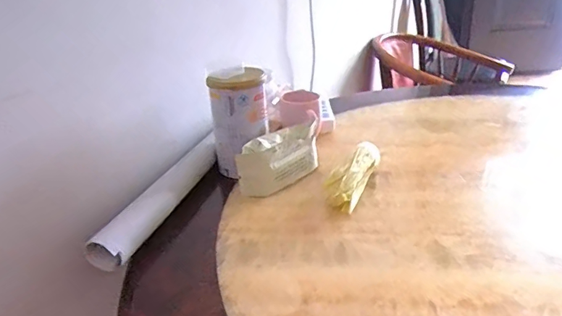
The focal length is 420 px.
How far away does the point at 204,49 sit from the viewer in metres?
0.96

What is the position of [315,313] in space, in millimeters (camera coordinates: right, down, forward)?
(39, 172, 470)

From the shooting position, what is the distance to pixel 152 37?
74.7 cm

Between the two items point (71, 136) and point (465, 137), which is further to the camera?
point (465, 137)

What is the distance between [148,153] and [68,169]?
17.4 centimetres

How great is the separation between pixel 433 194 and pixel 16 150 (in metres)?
0.65

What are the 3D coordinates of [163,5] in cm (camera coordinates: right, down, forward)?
(-20.3, -26.5, 73.6)

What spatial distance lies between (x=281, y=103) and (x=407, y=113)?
330 millimetres

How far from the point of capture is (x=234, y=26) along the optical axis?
3.425 ft

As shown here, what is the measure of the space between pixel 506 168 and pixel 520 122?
0.24 meters

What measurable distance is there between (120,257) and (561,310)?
1.676 feet

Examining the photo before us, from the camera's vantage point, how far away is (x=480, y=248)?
56.2 cm

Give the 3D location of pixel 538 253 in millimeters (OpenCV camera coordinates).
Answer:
(333, 123, 549)

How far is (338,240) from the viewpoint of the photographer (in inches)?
23.10

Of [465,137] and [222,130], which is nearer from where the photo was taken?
[222,130]

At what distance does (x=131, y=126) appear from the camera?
0.84 meters

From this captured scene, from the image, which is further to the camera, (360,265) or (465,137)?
(465,137)

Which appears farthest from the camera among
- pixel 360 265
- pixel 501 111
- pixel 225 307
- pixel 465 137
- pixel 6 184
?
pixel 501 111

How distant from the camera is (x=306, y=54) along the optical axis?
126.5cm

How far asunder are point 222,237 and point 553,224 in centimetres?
46.9

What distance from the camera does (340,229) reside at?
60.9 centimetres

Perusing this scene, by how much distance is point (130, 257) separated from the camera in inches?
22.38

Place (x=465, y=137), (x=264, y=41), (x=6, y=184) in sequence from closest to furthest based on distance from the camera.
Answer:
(x=6, y=184), (x=465, y=137), (x=264, y=41)
